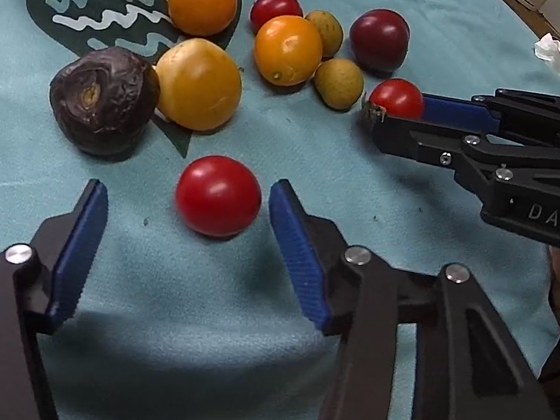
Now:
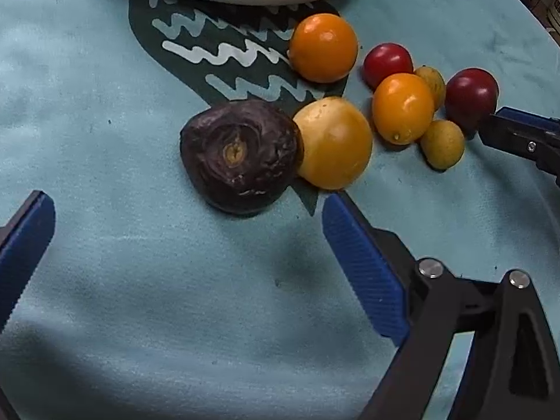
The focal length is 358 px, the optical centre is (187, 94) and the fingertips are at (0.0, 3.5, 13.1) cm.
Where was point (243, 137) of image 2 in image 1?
[98, 80]
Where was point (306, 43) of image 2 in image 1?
out of view
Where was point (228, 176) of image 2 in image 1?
[84, 116]
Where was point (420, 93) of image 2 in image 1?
[303, 32]
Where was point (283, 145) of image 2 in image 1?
[130, 81]
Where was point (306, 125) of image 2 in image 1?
[163, 66]
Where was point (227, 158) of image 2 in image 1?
[84, 100]
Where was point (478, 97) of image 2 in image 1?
[384, 35]
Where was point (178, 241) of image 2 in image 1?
[51, 184]
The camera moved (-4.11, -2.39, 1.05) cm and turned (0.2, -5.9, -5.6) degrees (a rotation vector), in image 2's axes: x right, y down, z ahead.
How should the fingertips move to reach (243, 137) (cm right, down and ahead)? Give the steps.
Match in image 1: (98, 80)
Lens distortion: small
With the camera's turn undone = (98, 80) rotated by (-0.2, 5.9, 5.6) degrees = (138, 75)
Parallax in x = 138 - 243 = -105 px
Pixels from centre = 138 - 187 = -49 px
Depth = (focal length · move right - pixels from centre · move ahead) / parallax = (358 · (-4.11) - (-49) · 1.05) / (-105) = (-1471.38 - (-51.45)) / (-105) = -1419.93 / (-105) = 13.5 cm
Right of the camera = (x - centre x) · depth / focal length = (243 - 187) · 13.5 / 358 = 2.1 cm
Down from the camera = (y - centre y) · depth / focal length = (137 - 94) · 13.5 / 358 = 1.6 cm
Offset = (right, down, depth) - fingertips = (2.1, 1.6, 13.5) - (0.0, 3.5, 13.1) = (2.1, -1.9, 0.4) cm
Between the fingers? maybe
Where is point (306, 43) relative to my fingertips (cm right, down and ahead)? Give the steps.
Match in image 1: out of view, so can't triangulate
Depth ≈ 17.4 cm
Right of the camera ≈ 6.1 cm
Down from the camera ≈ -2.6 cm
Offset = (right, down, depth) - fingertips = (6.1, -2.6, 17.4) - (0.0, 3.5, 13.1) = (6.1, -6.1, 4.3) cm
Between the fingers? no
